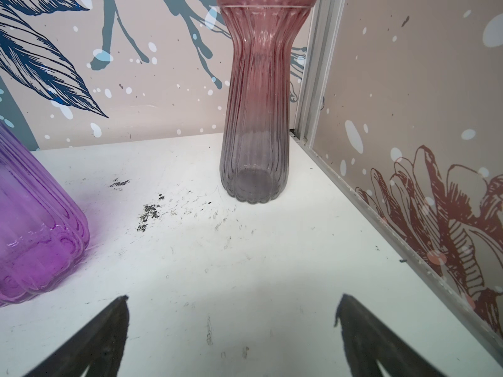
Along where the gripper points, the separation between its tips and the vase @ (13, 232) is seven centimetres.
